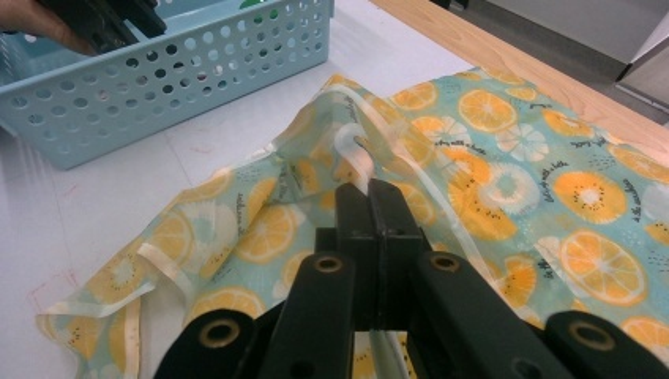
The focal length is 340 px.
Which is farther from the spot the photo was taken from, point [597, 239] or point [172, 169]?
Point [172, 169].
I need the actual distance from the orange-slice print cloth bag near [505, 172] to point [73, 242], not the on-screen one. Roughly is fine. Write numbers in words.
Thirty-two centimetres.
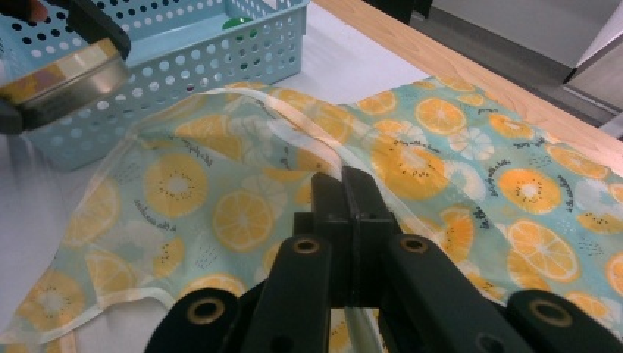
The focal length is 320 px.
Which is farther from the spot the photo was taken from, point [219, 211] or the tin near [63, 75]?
Point [219, 211].
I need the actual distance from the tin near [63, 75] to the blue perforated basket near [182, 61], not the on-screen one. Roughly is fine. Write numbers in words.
Fourteen centimetres.
